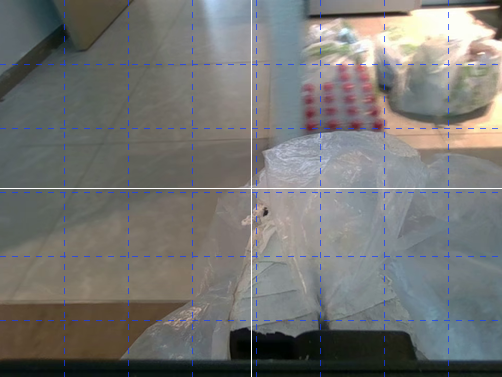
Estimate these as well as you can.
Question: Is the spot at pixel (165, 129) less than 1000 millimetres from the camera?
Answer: No.

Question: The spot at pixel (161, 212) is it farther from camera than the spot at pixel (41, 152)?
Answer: No.

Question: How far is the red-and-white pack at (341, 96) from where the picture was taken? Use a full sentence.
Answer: The estimated depth of the red-and-white pack at (341, 96) from the camera is 1010 millimetres.

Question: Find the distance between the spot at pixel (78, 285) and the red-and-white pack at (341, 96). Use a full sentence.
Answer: The distance of the spot at pixel (78, 285) from the red-and-white pack at (341, 96) is about 889 millimetres.

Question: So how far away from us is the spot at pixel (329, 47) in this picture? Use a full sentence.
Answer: Looking through the camera, the spot at pixel (329, 47) is about 1371 millimetres away.

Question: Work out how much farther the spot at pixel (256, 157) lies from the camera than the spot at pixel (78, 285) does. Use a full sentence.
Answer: Along the optical axis, the spot at pixel (256, 157) is offset behind the spot at pixel (78, 285) by 275 millimetres.

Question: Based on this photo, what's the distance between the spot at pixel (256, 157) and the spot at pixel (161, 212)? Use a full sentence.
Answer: The segment joining the spot at pixel (256, 157) and the spot at pixel (161, 212) has a length of 355 millimetres.

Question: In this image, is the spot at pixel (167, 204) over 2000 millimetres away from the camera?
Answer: No.

